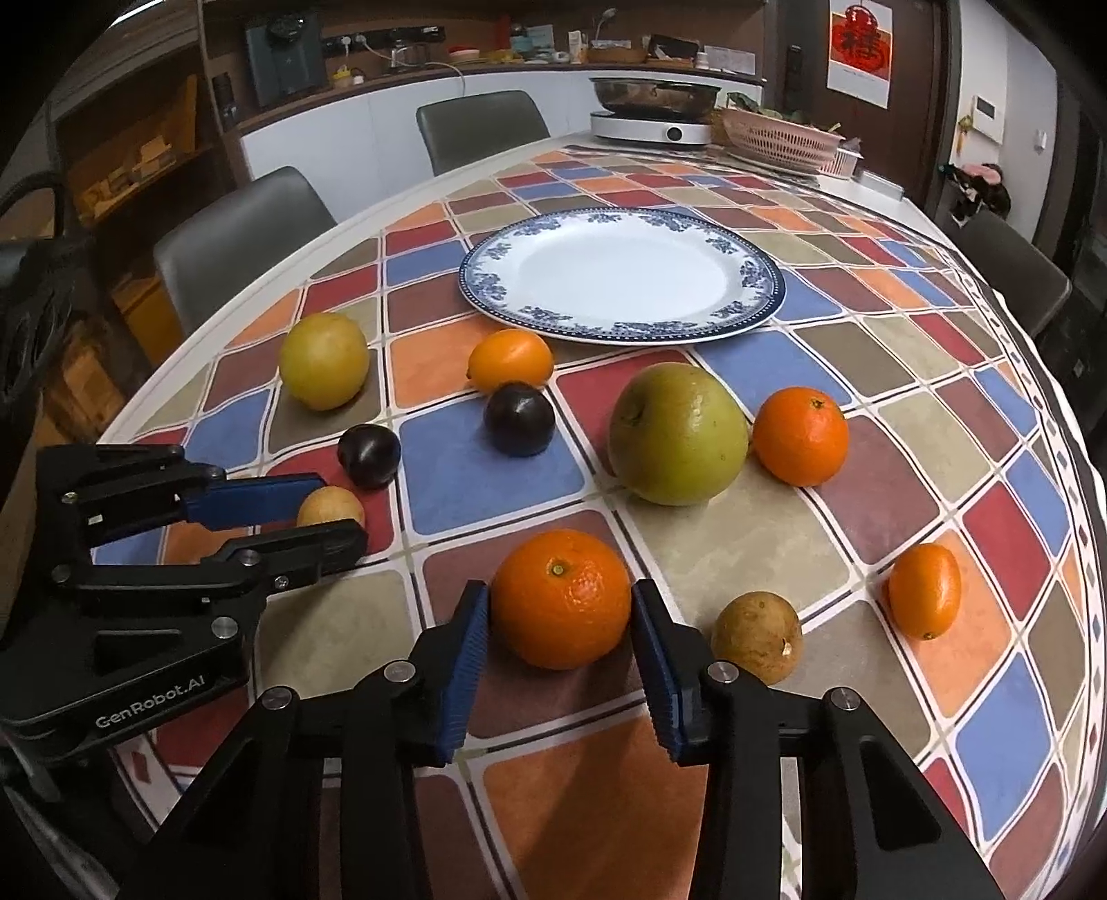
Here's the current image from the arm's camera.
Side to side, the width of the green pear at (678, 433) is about 48 millimeters.
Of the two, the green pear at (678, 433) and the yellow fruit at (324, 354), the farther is the yellow fruit.
